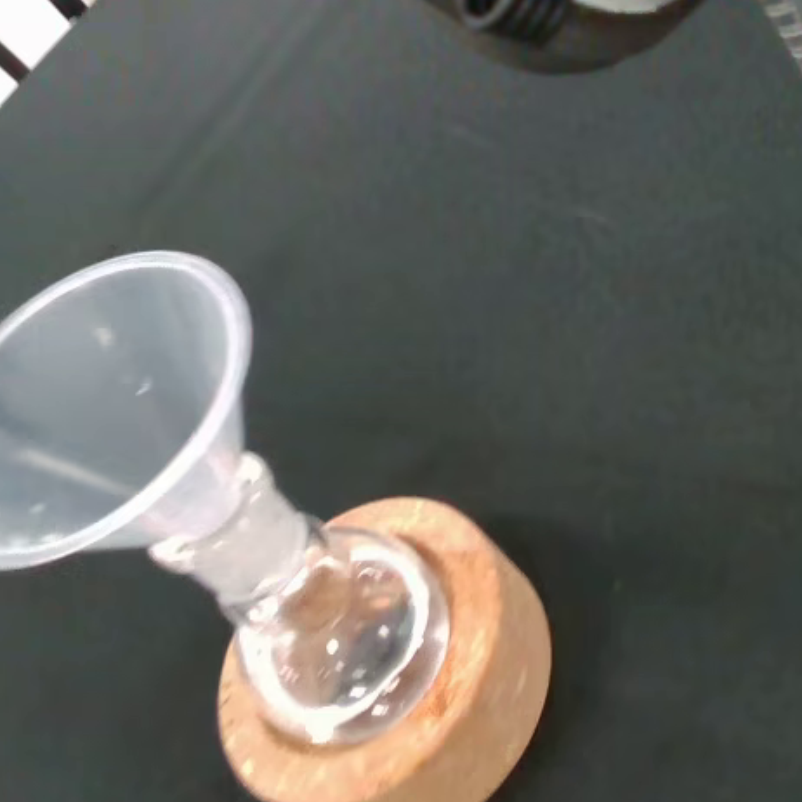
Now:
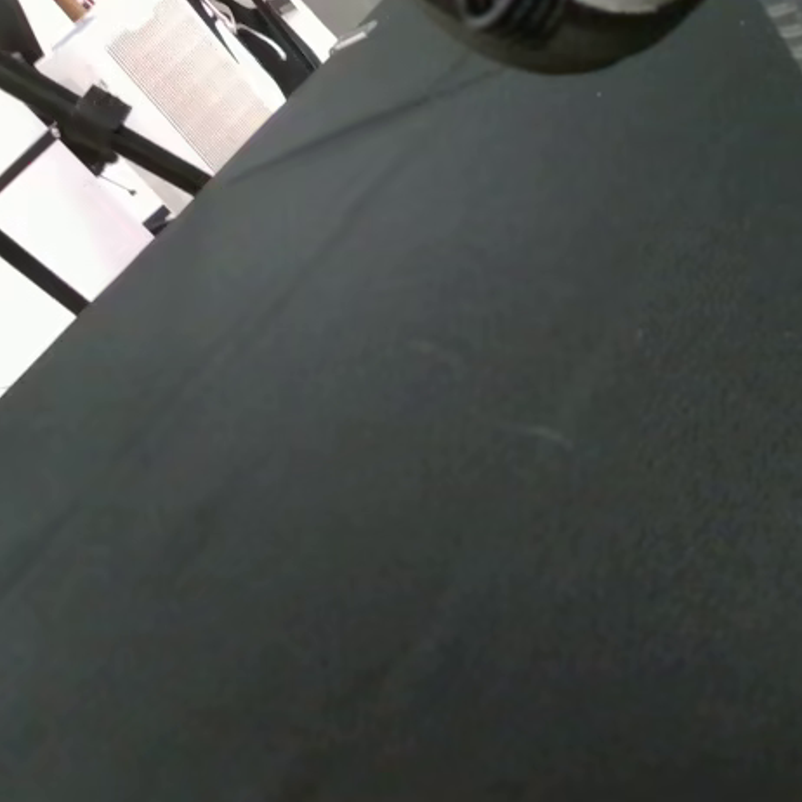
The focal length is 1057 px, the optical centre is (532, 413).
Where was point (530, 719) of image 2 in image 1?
[604, 420]
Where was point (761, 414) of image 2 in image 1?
[771, 211]
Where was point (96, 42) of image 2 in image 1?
out of view
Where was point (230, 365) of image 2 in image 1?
[247, 129]
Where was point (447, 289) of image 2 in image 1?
[471, 78]
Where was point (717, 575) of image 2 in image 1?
[742, 326]
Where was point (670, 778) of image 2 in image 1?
[715, 454]
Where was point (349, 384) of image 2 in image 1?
[387, 158]
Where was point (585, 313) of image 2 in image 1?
[612, 115]
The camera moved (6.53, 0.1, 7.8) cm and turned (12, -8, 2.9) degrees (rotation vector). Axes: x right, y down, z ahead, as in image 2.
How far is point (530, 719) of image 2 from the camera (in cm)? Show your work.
Match in image 1: (604, 420)
Lens distortion: small
Without the rotation = (604, 420) rotated by (-12, 8, -2.9) degrees = (765, 640)
Disparity in x = 765 - 530 = 235 px
Pixels from centre = 765 - 532 = 233 px
Depth = (focal length * move right - pixels from centre * move ahead) / disparity = (1057 * 6.53 - 233 * 7.8) / 235 = (6902.21 - 1817.4) / 235 = 5084.81 / 235 = 21.6 cm
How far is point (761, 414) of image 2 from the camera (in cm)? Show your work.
Match in image 1: (771, 211)
Lens distortion: small
Without the rotation = (771, 211) rotated by (-12, 8, -2.9) degrees = (921, 416)
Disparity in x = 921 - 761 = 160 px
Pixels from centre = 921 - 532 = 389 px
Depth = (focal length * move right - pixels from centre * move ahead) / disparity = (1057 * 6.53 - 389 * 7.8) / 160 = (6902.21 - 3034.2) / 160 = 3868.01 / 160 = 24.2 cm
